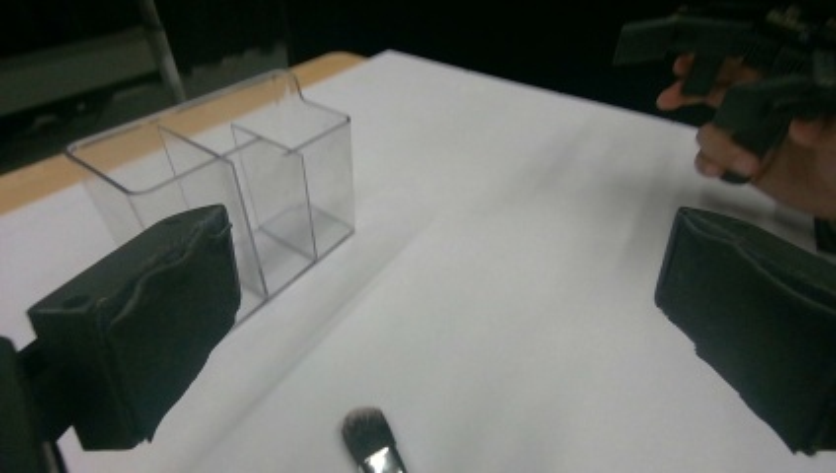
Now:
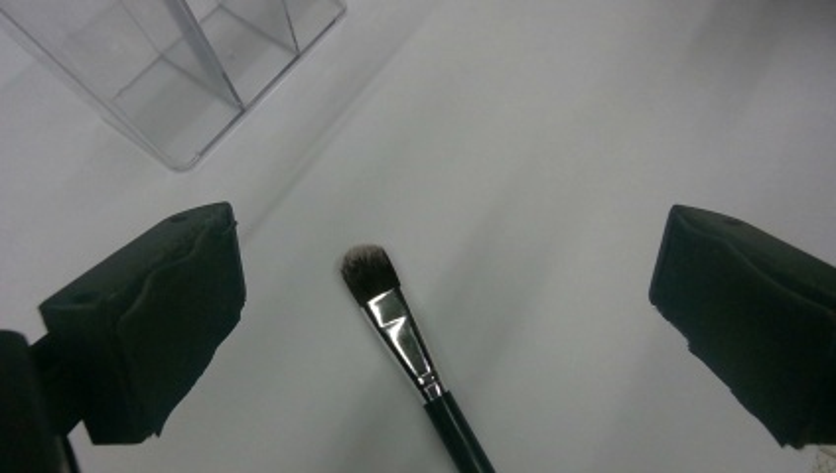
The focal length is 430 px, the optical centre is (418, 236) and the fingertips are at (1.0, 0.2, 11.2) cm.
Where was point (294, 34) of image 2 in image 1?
[315, 246]
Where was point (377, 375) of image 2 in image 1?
out of view
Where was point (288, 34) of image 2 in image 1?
[311, 246]
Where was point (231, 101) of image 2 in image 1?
[260, 292]
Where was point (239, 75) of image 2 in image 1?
[268, 274]
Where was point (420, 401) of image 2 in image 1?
out of view
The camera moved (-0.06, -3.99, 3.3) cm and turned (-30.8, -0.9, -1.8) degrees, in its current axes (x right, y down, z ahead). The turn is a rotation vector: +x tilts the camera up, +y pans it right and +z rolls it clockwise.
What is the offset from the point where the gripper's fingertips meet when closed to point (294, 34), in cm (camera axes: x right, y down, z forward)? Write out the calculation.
Same point in image 1: (315, 246)
Lens distortion: small
Without the rotation = (315, 246) rotated by (30.8, 0.9, 1.8) degrees = (311, -10)
Disparity in y = -10 - 34 = -44 px
Pixels from centre = -10 - 236 = -246 px
Depth = (focal length * move down - pixels from centre * move ahead) / disparity = (430 * (-3.99) - (-246) * 3.3) / (-44) = (-1715.7 - (-811.8)) / (-44) = -903.9 / (-44) = 20.5 cm
Right of the camera = (x - centre x) * depth / focal length = (294 - 418) * 20.5 / 430 = -5.9 cm
Down from the camera = (y - centre y) * depth / focal length = (34 - 236) * 20.5 / 430 = -9.6 cm
Offset = (right, down, depth) - fingertips = (-5.9, -9.6, 20.5) - (1.0, 0.2, 11.2) = (-6.9, -9.8, 9.3) cm
Between the fingers? no
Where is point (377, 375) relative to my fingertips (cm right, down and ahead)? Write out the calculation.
Same point in image 1: out of view, so can't triangulate
Estimated depth ≈ 17.2 cm
Right of the camera = (x - centre x) * depth / focal length = (377 - 418) * 17.2 / 430 = -1.6 cm
Down from the camera = (y - centre y) * depth / focal length = (375 - 236) * 17.2 / 430 = 5.6 cm
Offset = (right, down, depth) - fingertips = (-1.6, 5.6, 17.2) - (1.0, 0.2, 11.2) = (-2.6, 5.4, 6.0) cm
Between the fingers? no
